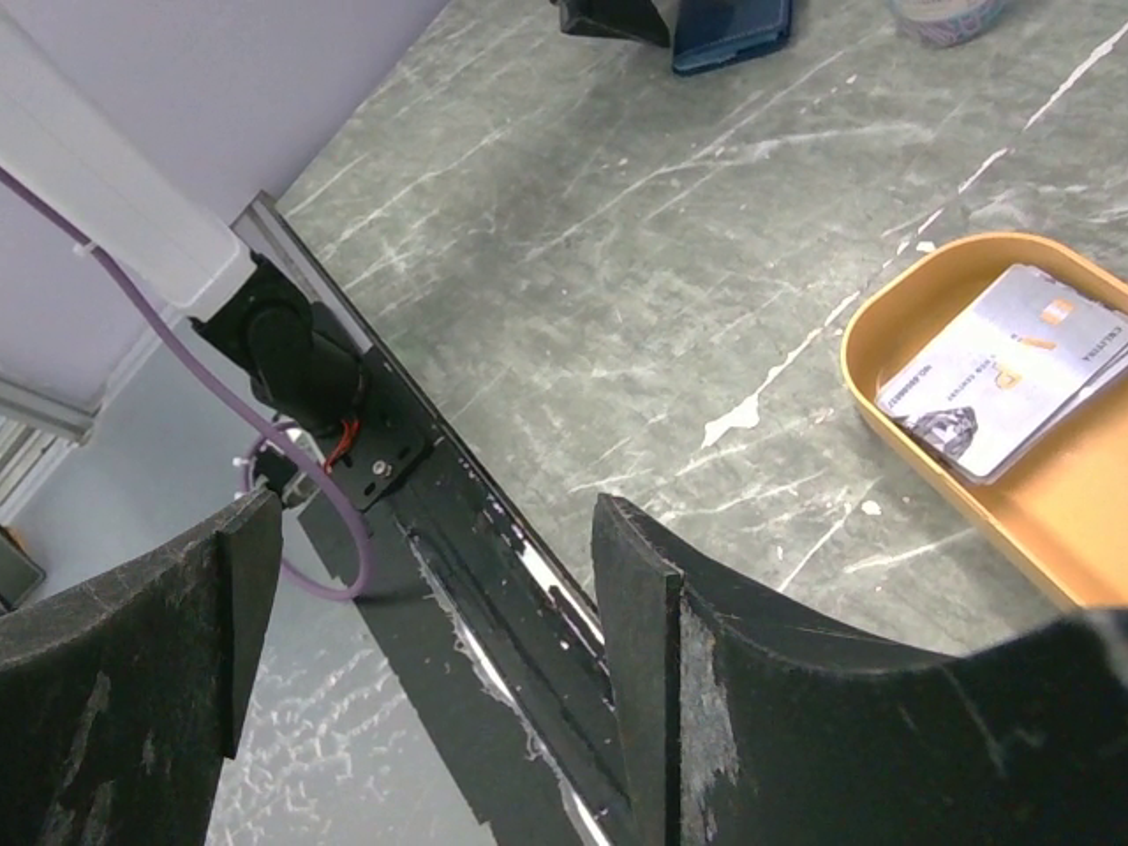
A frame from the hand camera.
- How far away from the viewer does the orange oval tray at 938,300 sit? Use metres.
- I'd say 0.358m.
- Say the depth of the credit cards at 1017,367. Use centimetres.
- Close to 32.2cm.
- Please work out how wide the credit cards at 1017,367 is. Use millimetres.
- I'd estimate 61mm.
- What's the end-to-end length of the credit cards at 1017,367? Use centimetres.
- 8.6cm, roughly.
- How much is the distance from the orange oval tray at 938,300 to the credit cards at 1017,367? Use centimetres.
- Just about 5.1cm.
